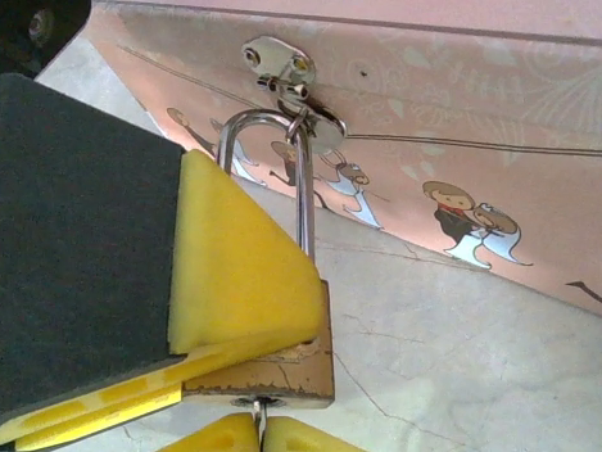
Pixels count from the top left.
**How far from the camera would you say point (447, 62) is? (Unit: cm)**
9.4 centimetres.

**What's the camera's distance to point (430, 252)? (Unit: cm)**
16.6 centimetres.

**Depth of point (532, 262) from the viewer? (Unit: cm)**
13.4 centimetres.

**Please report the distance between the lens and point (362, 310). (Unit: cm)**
16.2 centimetres.

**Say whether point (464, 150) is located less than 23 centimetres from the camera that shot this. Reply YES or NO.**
YES.

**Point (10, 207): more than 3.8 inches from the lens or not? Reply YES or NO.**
NO.

